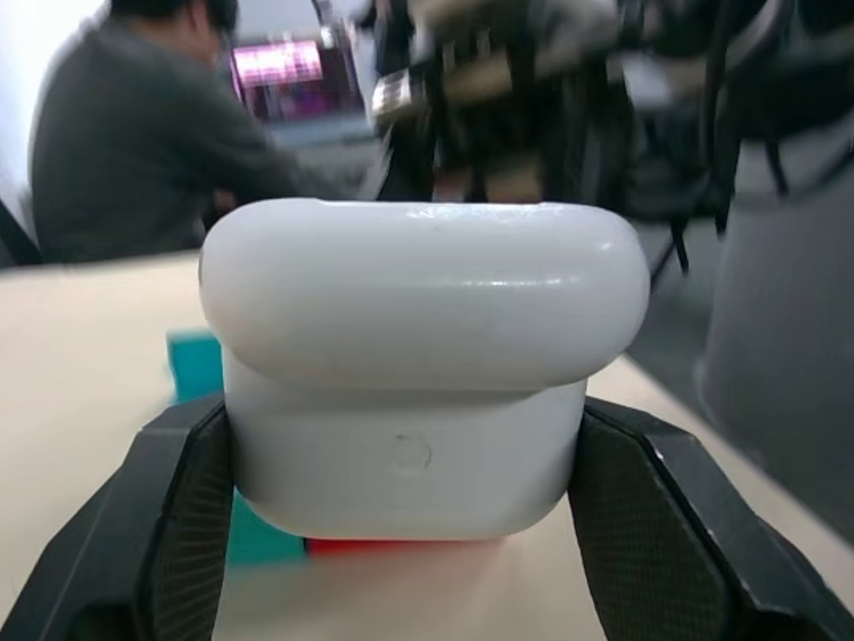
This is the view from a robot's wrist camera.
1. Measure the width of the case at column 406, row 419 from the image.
In reality, the case at column 406, row 419 is 4.9 cm wide.
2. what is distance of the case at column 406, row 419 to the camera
The distance between the lens and the case at column 406, row 419 is 8.2 cm.
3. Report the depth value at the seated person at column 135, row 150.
From where the picture was taken, the seated person at column 135, row 150 is about 90.0 cm away.
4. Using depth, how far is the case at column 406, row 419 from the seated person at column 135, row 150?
Between the case at column 406, row 419 and the seated person at column 135, row 150, the distance is 93.9 cm.
